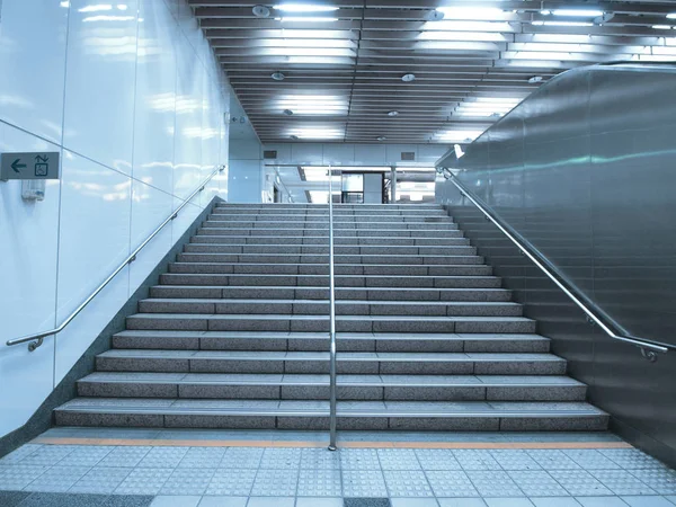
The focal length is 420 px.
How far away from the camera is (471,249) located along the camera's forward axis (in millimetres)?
5777

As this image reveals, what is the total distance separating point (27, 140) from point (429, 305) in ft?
12.2

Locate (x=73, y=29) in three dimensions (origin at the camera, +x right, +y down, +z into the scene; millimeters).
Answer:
(-2080, -1761, 3271)

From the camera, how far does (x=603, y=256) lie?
322cm

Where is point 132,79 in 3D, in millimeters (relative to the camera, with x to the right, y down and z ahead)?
(-2119, -1794, 4281)

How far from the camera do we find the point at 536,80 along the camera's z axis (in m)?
8.46

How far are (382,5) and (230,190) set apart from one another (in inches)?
351

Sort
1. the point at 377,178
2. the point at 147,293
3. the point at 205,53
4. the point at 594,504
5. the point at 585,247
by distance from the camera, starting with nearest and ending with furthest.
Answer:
the point at 594,504 < the point at 585,247 < the point at 147,293 < the point at 205,53 < the point at 377,178

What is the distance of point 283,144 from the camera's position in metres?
13.6

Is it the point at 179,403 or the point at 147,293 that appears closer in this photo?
the point at 179,403

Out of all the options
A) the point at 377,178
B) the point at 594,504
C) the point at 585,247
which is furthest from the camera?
the point at 377,178

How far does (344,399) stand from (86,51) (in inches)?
141

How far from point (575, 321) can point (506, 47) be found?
18.2ft

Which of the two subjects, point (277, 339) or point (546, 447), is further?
point (277, 339)

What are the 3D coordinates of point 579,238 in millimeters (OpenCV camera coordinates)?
(2055, -129, 3533)

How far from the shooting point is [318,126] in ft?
38.8

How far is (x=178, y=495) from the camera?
7.59 ft

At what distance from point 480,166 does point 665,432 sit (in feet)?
13.0

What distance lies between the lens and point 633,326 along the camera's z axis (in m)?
2.91

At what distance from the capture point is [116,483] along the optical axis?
2.41 metres

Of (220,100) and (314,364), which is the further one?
(220,100)

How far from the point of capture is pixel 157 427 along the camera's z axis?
309 cm

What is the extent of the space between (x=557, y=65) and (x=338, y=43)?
13.7 feet
